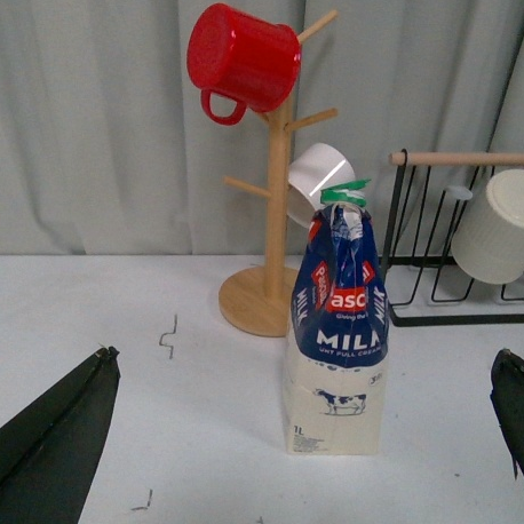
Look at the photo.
Q1. The arm sets a ruler down so it separates the green cap located at (350,192) from the cup. Which side of the ruler is the cup on in the image, right or left?
A1. left

Q2. Which direction, right or left, must x grow across the image so that the cup gets a larger x than the green cap located at (350,192)?
A2. left

